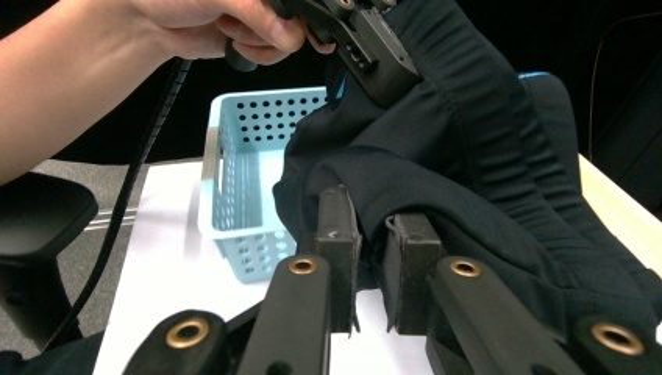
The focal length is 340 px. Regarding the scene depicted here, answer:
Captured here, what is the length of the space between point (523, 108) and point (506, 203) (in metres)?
0.039

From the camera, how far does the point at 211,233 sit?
0.822ft

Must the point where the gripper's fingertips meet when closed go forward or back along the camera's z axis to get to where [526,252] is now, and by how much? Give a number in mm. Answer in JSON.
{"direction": "back", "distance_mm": 22}

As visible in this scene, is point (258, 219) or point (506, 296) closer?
point (506, 296)

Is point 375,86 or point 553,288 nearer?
point 553,288

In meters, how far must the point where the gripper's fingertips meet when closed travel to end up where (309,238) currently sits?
0.028

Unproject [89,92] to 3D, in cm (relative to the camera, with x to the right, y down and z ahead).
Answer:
(-17.1, -6.7, 24.0)

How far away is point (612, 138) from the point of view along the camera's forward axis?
3.867 ft

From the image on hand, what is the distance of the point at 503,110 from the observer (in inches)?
5.30

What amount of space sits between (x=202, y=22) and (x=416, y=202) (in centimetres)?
17.3

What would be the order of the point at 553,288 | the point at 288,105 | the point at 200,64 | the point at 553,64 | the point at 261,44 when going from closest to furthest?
the point at 553,288 < the point at 261,44 < the point at 288,105 < the point at 200,64 < the point at 553,64

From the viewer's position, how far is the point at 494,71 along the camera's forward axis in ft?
0.436

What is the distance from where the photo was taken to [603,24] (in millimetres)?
1055

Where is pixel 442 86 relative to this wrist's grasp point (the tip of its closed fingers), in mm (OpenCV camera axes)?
(36, -47, 24)

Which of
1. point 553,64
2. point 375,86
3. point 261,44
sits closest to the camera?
point 375,86

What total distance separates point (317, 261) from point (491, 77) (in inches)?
4.27

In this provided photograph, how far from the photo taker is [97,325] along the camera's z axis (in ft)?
3.151

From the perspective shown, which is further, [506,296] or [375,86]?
[375,86]

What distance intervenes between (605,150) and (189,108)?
1.447 metres

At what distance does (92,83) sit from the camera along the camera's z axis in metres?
0.235

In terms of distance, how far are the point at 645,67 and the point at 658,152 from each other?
0.265 meters

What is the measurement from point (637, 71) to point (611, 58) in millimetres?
83

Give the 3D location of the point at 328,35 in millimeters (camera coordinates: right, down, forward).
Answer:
(-1, -69, 154)

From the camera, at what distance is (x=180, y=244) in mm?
345

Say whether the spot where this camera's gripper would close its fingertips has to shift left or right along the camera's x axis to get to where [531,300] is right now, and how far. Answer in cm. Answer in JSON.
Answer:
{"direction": "right", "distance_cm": 4.4}

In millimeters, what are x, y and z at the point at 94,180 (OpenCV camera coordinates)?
(-939, -27, 1341)

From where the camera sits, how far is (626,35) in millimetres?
1044
